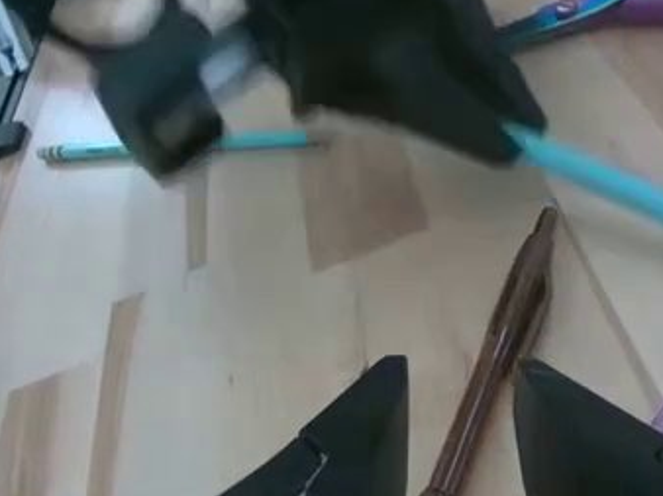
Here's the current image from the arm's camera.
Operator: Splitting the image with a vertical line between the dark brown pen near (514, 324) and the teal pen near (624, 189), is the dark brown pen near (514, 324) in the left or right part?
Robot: left
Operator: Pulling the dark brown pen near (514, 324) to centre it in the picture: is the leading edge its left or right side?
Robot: left
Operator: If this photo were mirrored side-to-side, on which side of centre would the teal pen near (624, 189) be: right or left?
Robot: left
